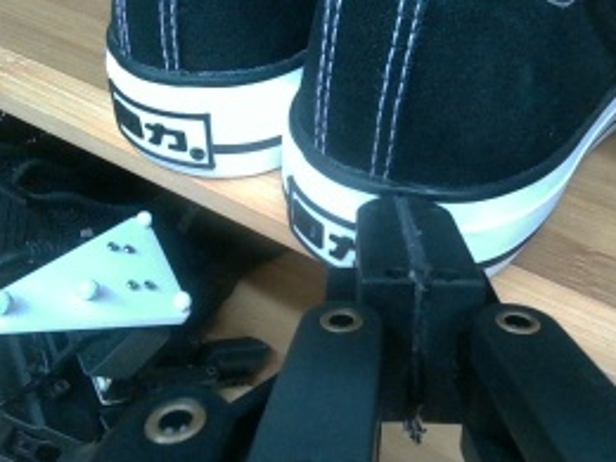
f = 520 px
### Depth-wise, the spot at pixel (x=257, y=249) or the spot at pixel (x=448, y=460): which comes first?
spot at pixel (x=448, y=460)

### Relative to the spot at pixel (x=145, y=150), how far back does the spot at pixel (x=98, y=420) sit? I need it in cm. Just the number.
5.0

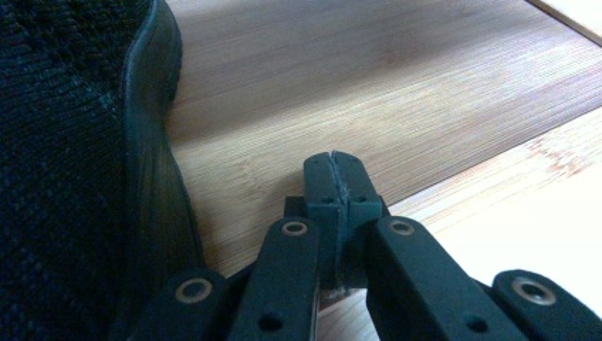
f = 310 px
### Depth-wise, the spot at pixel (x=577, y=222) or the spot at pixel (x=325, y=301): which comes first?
spot at pixel (x=325, y=301)

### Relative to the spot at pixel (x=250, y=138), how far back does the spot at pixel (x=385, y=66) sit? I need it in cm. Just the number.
2.5

